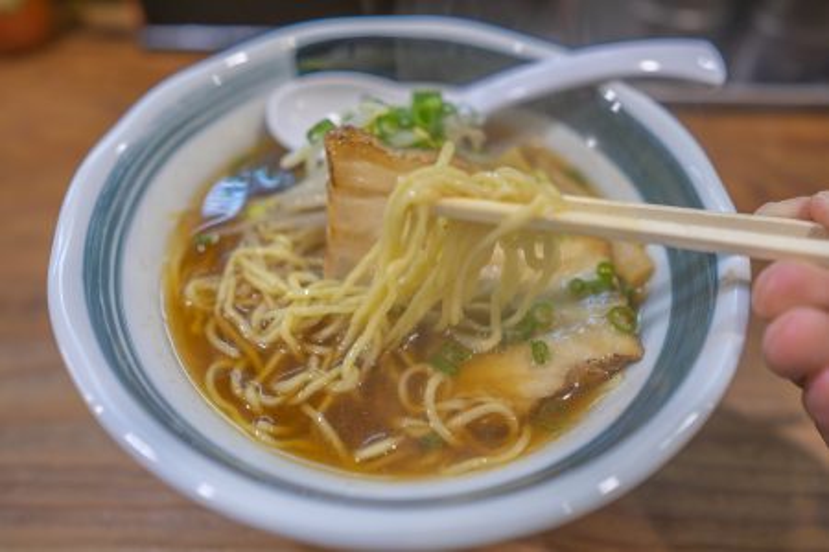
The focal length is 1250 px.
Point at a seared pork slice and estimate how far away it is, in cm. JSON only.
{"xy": [562, 341], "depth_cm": 37.8}
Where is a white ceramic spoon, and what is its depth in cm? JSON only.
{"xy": [496, 87], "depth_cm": 45.0}
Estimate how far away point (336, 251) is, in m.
0.39
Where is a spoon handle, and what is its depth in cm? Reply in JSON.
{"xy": [597, 70], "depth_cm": 43.7}
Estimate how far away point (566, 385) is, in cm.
37.0
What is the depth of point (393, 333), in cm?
37.9
